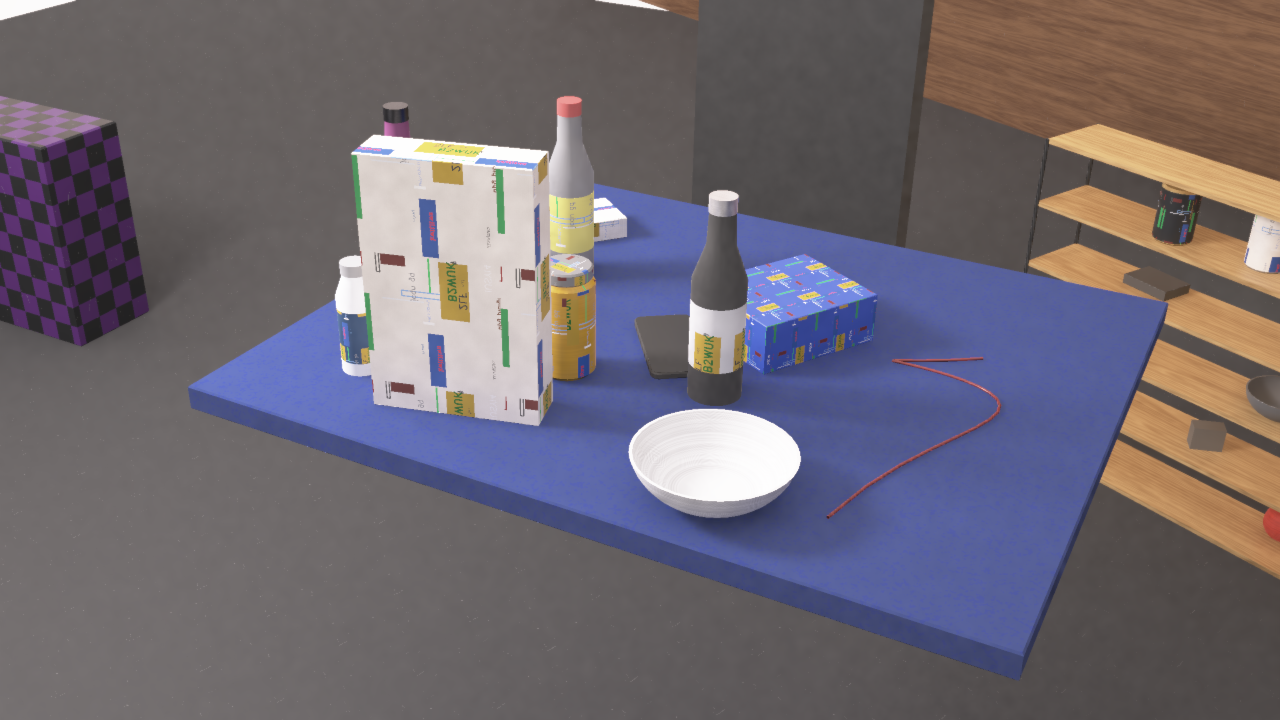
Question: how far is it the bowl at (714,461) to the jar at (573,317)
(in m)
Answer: 0.23 m.

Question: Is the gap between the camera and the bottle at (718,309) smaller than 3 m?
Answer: Yep.

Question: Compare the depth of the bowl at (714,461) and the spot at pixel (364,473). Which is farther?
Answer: The spot at pixel (364,473).

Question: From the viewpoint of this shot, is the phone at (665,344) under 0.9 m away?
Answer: Nope.

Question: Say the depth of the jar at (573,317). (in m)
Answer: 1.46 m.

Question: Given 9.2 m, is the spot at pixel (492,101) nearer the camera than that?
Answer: Yep.

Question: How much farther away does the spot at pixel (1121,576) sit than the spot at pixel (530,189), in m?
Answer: 1.25 m.

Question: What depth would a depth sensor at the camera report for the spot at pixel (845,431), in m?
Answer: 1.42 m.

